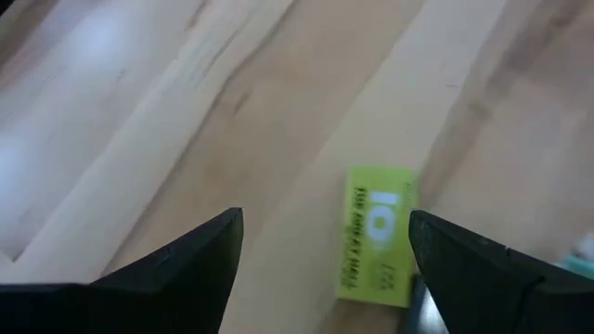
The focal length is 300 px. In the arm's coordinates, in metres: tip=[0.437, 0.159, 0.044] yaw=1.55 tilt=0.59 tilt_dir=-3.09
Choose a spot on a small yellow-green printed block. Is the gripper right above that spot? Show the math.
Small yellow-green printed block: at (376, 232)
Where the gripper would land: (325, 226)
Gap right in the picture ≈ 0.022 m
Gap up in the picture ≈ -0.004 m
Picture right, in the arm's axes = (cos(yaw), sin(yaw)) = (cos(1.55), sin(1.55)) = (0.021, 1.000)
Picture up, in the arm's axes = (-sin(yaw), cos(yaw)) = (-1.000, 0.021)
Move = gap right * picture right + gap up * picture up = 0.022 * (0.021, 1.000) + (-0.004) * (-1.000, 0.021) = (0.004, 0.022) m
Goal = tip + move = (0.437, 0.159) + (0.004, 0.022) = (0.441, 0.181) m
Length of the move = sqrt(0.004^2 + 0.022^2) = 0.022 m
Lined up (within 0.02 m)? 0.022 >= 0.02, so no
